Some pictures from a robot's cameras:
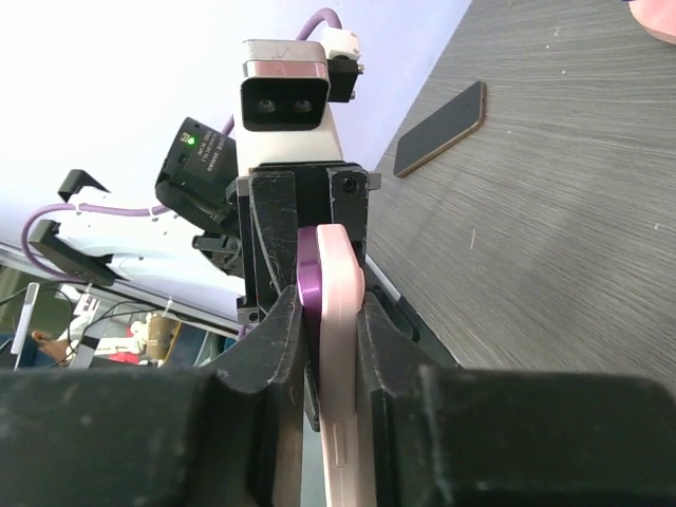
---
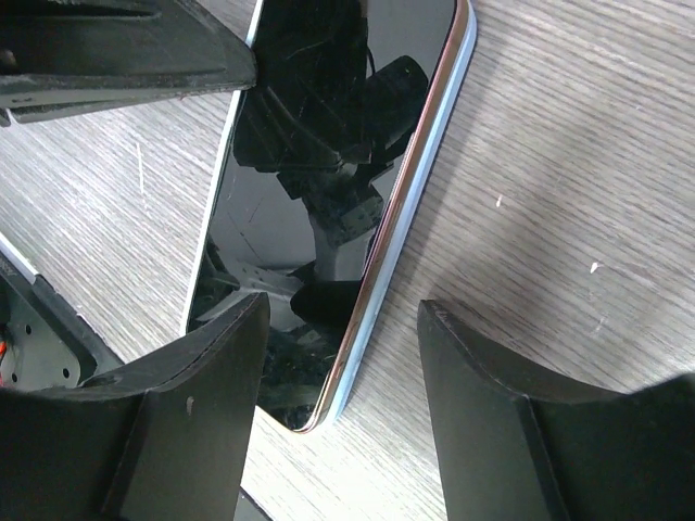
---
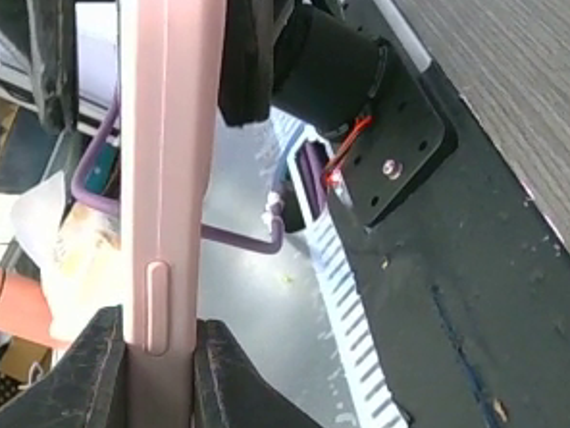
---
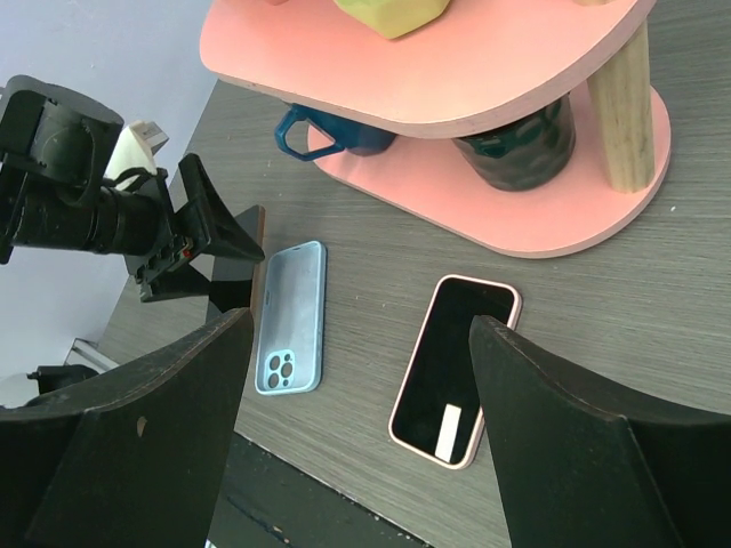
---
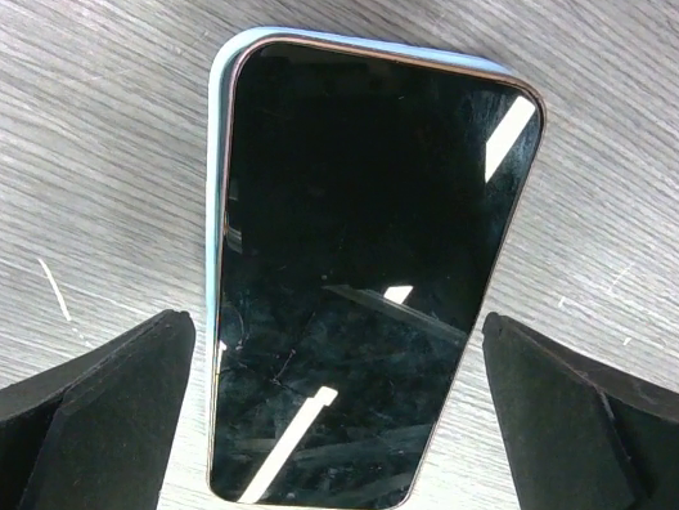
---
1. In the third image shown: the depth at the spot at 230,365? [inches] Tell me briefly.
The depth is 4.3 inches.
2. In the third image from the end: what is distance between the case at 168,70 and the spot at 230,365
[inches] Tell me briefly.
roughly 1.7 inches
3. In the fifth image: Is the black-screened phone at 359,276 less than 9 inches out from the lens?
Yes
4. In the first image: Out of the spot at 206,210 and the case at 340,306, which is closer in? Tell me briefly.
The case at 340,306, I think.
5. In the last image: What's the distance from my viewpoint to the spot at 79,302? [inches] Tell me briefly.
Roughly 6.5 inches.
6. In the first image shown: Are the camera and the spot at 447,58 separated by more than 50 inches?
No
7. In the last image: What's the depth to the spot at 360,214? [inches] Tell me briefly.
Maybe 5.2 inches.
